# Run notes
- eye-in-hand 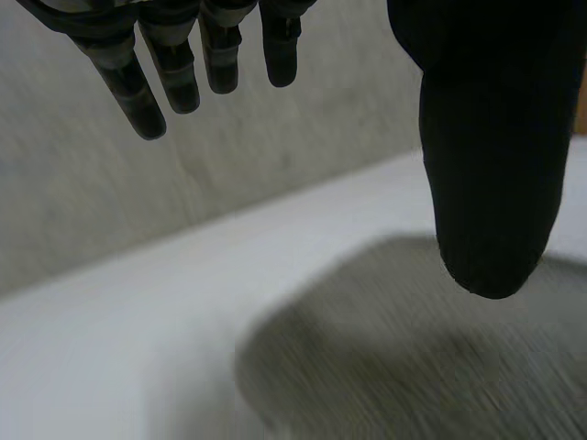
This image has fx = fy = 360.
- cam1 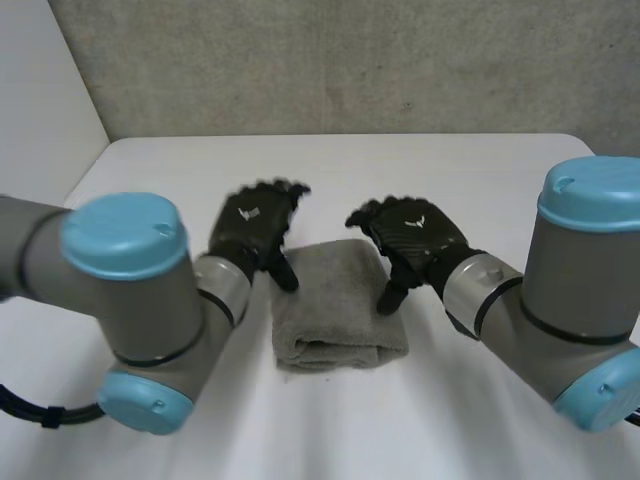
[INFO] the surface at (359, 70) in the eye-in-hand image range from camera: 774mm
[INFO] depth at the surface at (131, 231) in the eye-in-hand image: 627mm
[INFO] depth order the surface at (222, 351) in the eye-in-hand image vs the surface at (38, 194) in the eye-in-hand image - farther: the surface at (38, 194) in the eye-in-hand image
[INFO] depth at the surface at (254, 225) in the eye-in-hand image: 600mm
